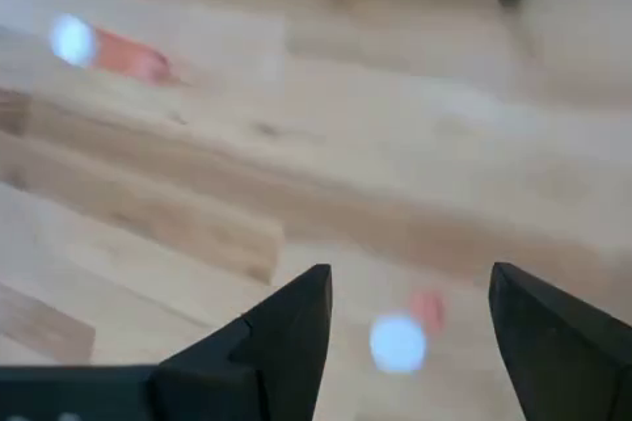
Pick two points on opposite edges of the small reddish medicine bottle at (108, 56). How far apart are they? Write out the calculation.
Real size ≈ 3.1 cm
Endpoints: (104, 69), (117, 36)
Apparent size = √((117 - 104)² + (69 - 36)²) = 35 px
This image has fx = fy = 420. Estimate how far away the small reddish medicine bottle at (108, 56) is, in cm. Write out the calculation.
Depth = focal length · real size / apparent size = 420 · 3.1 / 35 = 37.2 cm
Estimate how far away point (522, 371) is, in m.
0.09
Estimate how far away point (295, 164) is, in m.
0.30
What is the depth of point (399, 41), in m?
0.27
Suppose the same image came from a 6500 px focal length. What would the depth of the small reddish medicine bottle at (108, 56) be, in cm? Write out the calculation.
Depth = focal length · real size / apparent size = 6500 · 3.1 / 35 = 575.7 cm
